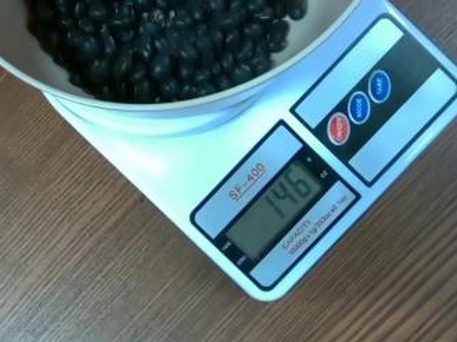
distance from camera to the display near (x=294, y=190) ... 22.3cm.
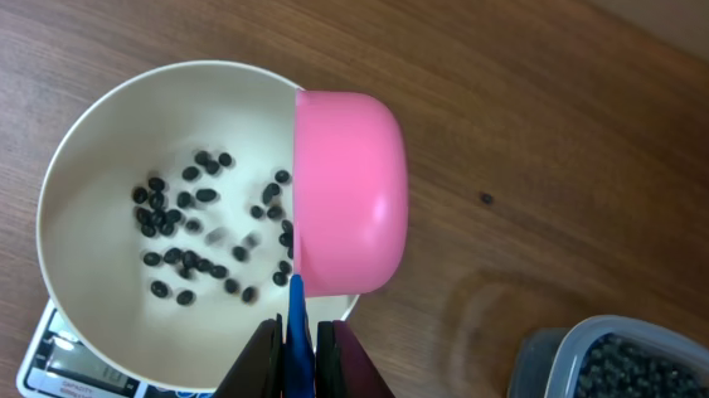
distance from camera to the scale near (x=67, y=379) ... 26.0cm.
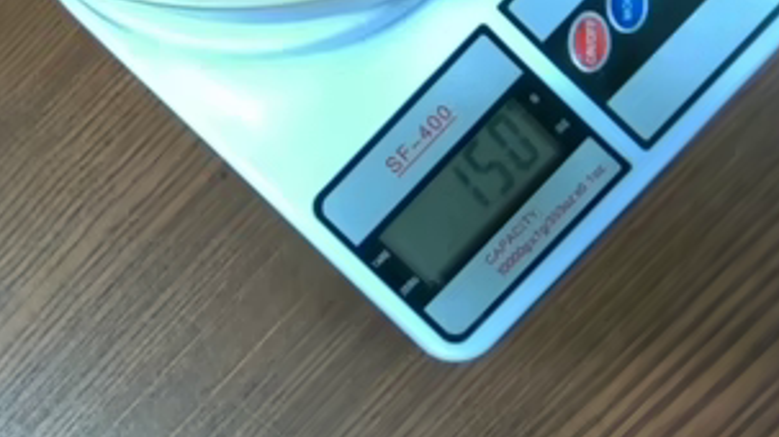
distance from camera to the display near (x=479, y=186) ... 22.3cm.
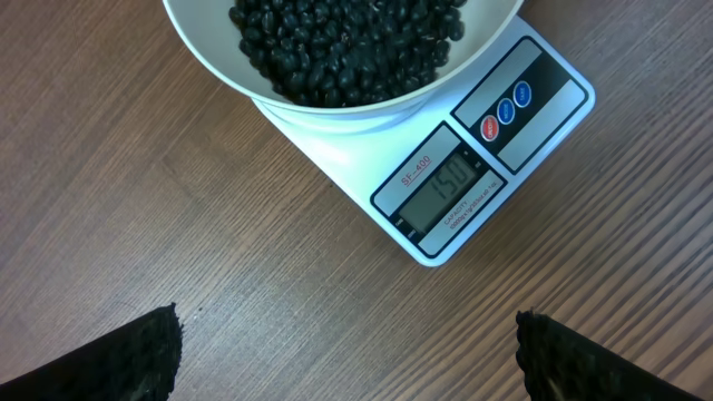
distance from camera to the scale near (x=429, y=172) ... 22.3cm.
